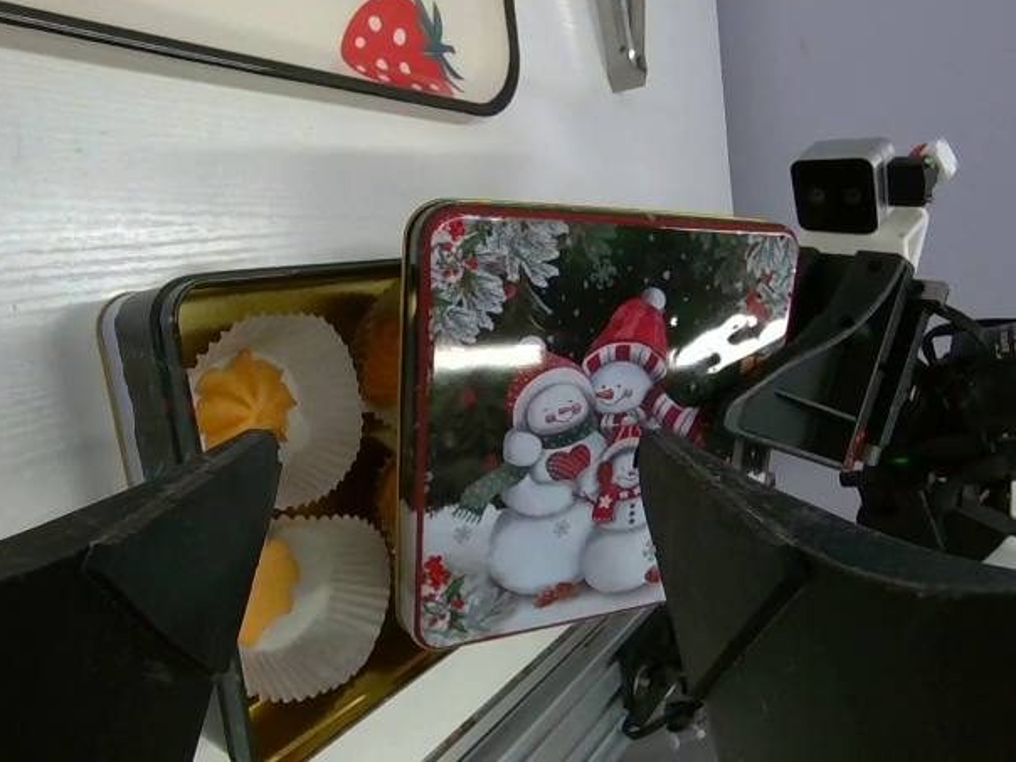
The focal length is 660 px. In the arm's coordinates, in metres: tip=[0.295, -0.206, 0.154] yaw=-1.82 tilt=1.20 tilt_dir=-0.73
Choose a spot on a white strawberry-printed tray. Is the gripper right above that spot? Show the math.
White strawberry-printed tray: pixel (416, 29)
Spot straight below the gripper: (167, 435)
Offset right in the image: about 0.116 m
Offset up in the image: about 0.208 m
Image right, in the arm's axes = (cos(yaw), sin(yaw)) = (cos(-1.82), sin(-1.82)) = (-0.247, -0.969)
Image up, in the arm's axes = (-sin(yaw), cos(yaw)) = (0.969, -0.247)
Move = offset right * image right + offset up * image up = 0.116 * (-0.247, -0.969) + 0.208 * (0.969, -0.247) = (0.173, -0.164) m
New position = tip + move = (0.295, -0.206) + (0.173, -0.164) = (0.468, -0.370) m
Length of the move = sqrt(0.173^2 + (-0.164)^2) = 0.238 m
Lined up (within 0.02 m)? 0.238 >= 0.02, so no
